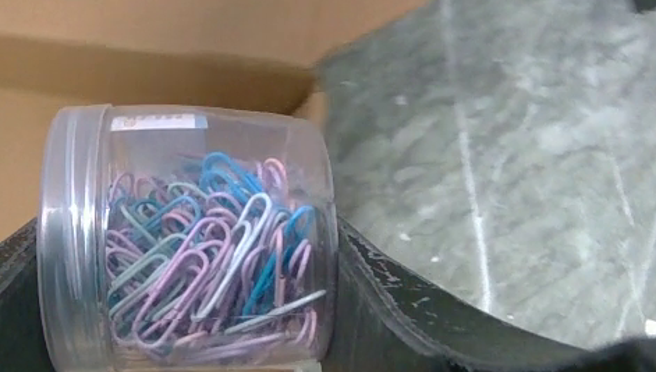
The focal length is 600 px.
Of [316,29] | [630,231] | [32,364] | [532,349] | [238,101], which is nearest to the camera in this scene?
[532,349]

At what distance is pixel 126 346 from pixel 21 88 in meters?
0.219

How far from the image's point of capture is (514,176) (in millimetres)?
318

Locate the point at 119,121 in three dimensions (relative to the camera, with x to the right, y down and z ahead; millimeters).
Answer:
(-41, -13, 113)

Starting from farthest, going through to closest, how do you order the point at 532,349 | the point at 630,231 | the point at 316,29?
the point at 630,231, the point at 316,29, the point at 532,349

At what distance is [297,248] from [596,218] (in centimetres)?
25.2

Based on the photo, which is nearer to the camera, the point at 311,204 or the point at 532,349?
the point at 532,349

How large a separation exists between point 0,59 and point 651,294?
12.82 inches

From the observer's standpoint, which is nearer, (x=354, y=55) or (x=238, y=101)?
(x=238, y=101)

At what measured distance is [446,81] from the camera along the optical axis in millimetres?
319

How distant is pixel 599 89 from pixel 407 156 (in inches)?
4.28

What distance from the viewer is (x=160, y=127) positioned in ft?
0.374

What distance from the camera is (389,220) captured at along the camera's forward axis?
0.302 meters

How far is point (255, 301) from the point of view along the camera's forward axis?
109mm

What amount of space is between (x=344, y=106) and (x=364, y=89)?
0.045 ft

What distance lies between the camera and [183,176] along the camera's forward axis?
11.0cm

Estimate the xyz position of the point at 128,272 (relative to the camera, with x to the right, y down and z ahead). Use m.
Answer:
(-0.035, 0.015, 0.103)

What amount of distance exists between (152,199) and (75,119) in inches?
0.91

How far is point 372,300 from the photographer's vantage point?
9.0cm

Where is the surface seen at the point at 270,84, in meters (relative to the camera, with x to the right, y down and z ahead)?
(-0.025, -0.043, 0.252)

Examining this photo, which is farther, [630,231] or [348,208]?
[630,231]

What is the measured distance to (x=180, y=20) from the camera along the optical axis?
239 millimetres

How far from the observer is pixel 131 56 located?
236 millimetres
